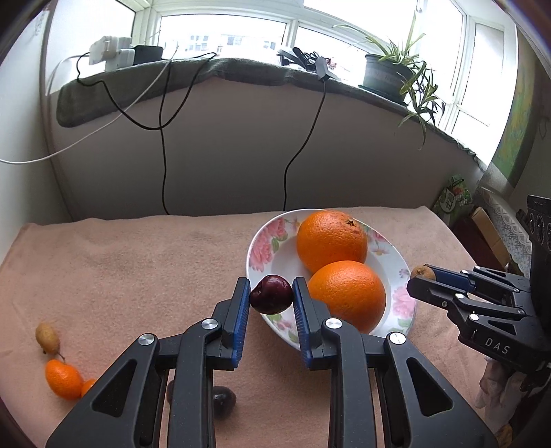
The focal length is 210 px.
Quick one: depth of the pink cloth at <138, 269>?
18.1 centimetres.
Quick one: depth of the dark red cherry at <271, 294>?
10.7 centimetres.
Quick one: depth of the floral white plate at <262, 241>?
20.4 centimetres.
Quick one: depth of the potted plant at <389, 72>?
35.0 centimetres.
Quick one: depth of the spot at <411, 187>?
56.2 centimetres.
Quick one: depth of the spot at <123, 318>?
14.2 centimetres.
